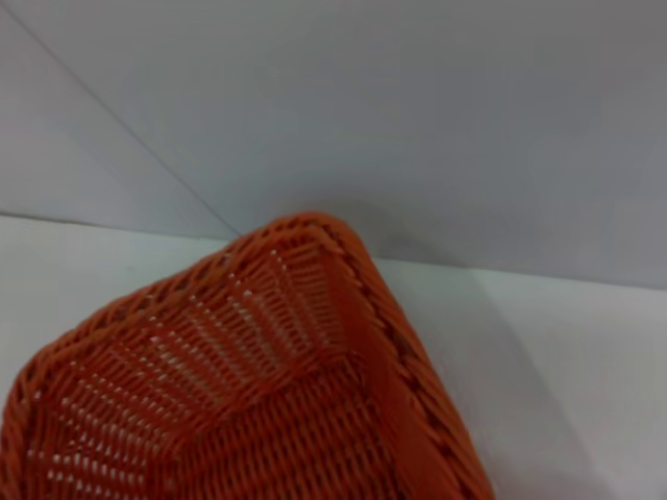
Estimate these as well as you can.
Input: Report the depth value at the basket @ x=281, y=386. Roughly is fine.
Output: 40 cm
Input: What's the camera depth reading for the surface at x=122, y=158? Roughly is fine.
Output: 39 cm
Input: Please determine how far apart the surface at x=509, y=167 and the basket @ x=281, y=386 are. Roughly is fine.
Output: 21 cm
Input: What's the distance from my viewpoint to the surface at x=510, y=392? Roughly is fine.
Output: 35 cm
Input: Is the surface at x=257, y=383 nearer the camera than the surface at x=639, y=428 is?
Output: No
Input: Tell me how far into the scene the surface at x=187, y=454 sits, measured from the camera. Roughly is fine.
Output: 40 cm
